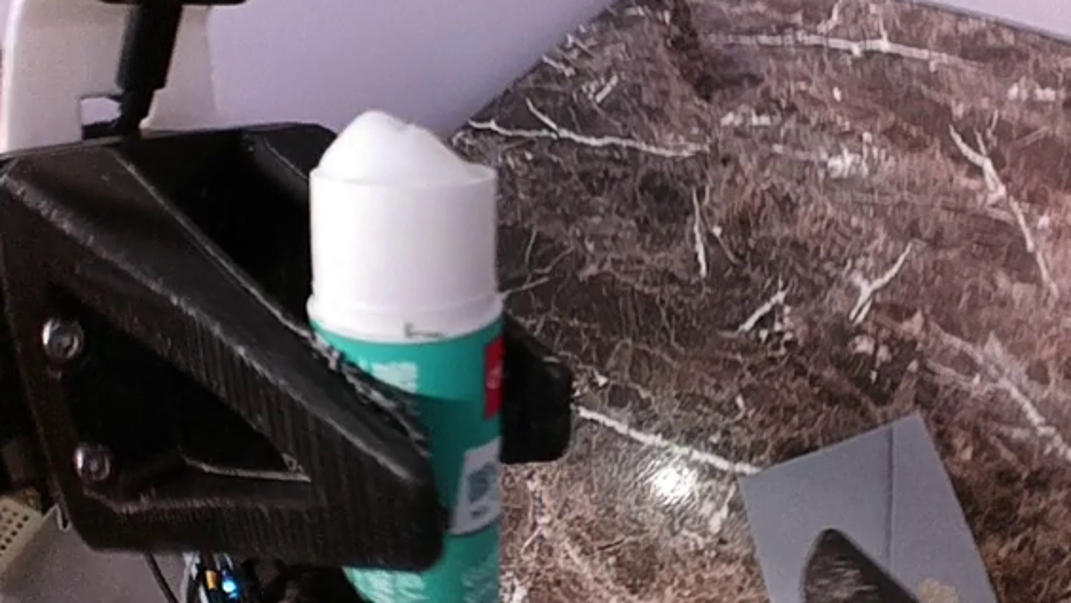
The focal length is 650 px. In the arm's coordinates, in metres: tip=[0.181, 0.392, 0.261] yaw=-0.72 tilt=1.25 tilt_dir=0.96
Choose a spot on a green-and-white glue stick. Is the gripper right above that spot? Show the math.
Green-and-white glue stick: at (404, 300)
Spot straight below the gripper: (582, 570)
Offset right in the image ≈ 0.000 m
Offset up in the image ≈ 0.012 m
Image right, in the arm's axes = (cos(yaw), sin(yaw)) = (cos(-0.72), sin(-0.72)) = (0.752, -0.659)
Image up, in the arm's axes = (-sin(yaw), cos(yaw)) = (0.659, 0.752)
Move = offset right × image right + offset up × image up = 0.000 × (0.752, -0.659) + 0.012 × (0.659, 0.752) = (0.008, 0.009) m
Target = tip + move = (0.181, 0.392) + (0.008, 0.009) = (0.189, 0.401) m
Length of the move = √(0.008² + 0.009²) = 0.012 m
Lined up (within 0.02 m)? 0.012 < 0.02, so yes
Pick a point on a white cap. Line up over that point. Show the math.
White cap: at (400, 209)
Spot straight below the gripper: (582, 570)
Offset right in the image ≈ 0.003 m
Offset up in the image ≈ 0.018 m
Image right, in the arm's axes = (cos(yaw), sin(yaw)) = (cos(-0.72), sin(-0.72)) = (0.752, -0.659)
Image up, in the arm's axes = (-sin(yaw), cos(yaw)) = (0.659, 0.752)
Move = offset right × image right + offset up × image up = 0.003 × (0.752, -0.659) + 0.018 × (0.659, 0.752) = (0.014, 0.012) m
Target = tip + move = (0.181, 0.392) + (0.014, 0.012) = (0.195, 0.404) m
Length of the move = √(0.014² + 0.012²) = 0.018 m
Already lined up (within 0.02 m)? 0.018 < 0.02, so yes
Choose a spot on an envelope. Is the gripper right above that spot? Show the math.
Envelope: at (876, 486)
Spot straight below the gripper: (582, 570)
Offset right in the image ≈ 0.081 m
Offset up in the image ≈ 0.093 m
Image right, in the arm's axes = (cos(yaw), sin(yaw)) = (cos(-0.72), sin(-0.72)) = (0.752, -0.659)
Image up, in the arm's axes = (-sin(yaw), cos(yaw)) = (0.659, 0.752)
Move = offset right × image right + offset up × image up = 0.081 × (0.752, -0.659) + 0.093 × (0.659, 0.752) = (0.122, 0.017) m
Target = tip + move = (0.181, 0.392) + (0.122, 0.017) = (0.303, 0.409) m
Length of the move = √(0.122² + 0.017²) = 0.123 m
Lined up (within 0.02 m)? 0.123 ≥ 0.02, so no
